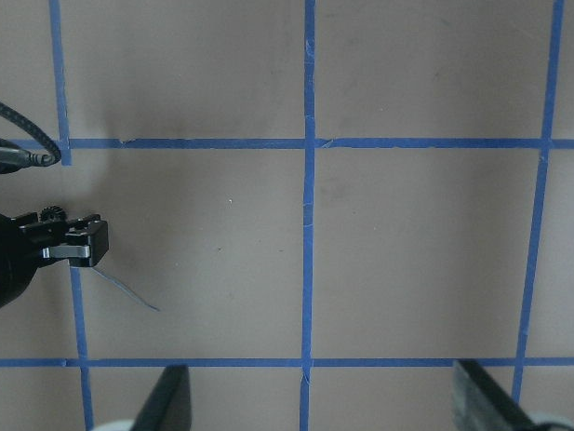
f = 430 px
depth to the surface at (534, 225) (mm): 452
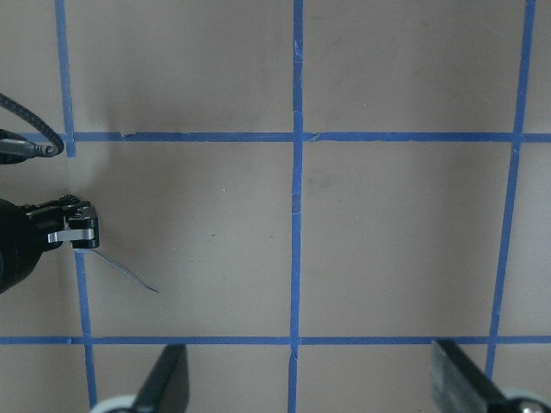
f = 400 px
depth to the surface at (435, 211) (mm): 449
